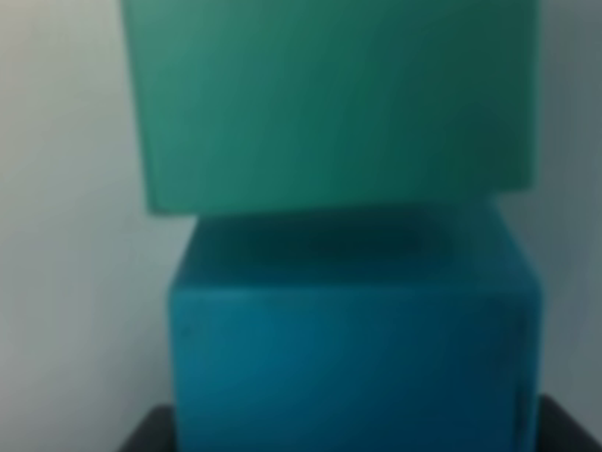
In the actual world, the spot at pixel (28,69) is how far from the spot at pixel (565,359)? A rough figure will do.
approx. 0.10 m
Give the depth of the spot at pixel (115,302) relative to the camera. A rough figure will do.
approx. 0.14 m
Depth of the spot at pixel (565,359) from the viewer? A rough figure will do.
approx. 0.15 m
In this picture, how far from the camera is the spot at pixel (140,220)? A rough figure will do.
approx. 0.14 m
